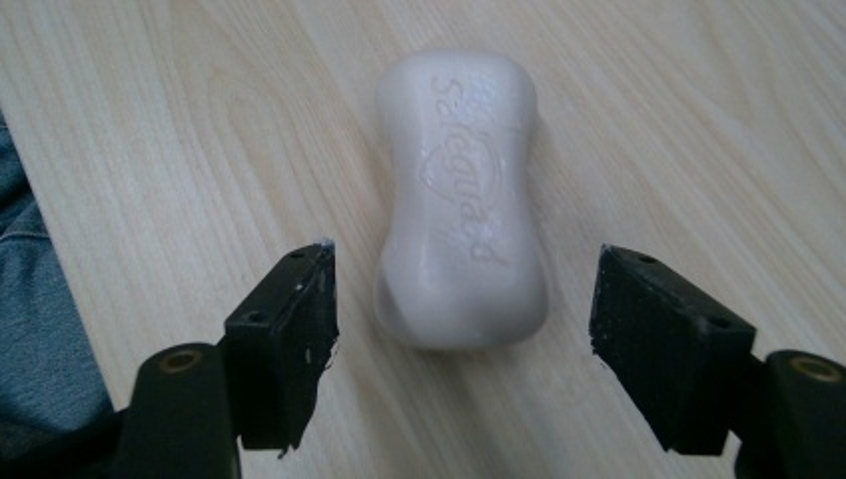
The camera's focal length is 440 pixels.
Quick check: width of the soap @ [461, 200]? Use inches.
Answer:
It measures about 1.5 inches.
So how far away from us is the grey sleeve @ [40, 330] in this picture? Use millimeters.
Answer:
Roughly 211 millimeters.
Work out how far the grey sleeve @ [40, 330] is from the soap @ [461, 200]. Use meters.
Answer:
Approximately 0.225 meters.
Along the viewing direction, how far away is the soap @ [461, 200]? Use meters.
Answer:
Around 0.120 meters.
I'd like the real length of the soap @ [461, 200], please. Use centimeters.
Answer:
I'd say 8.8 centimeters.
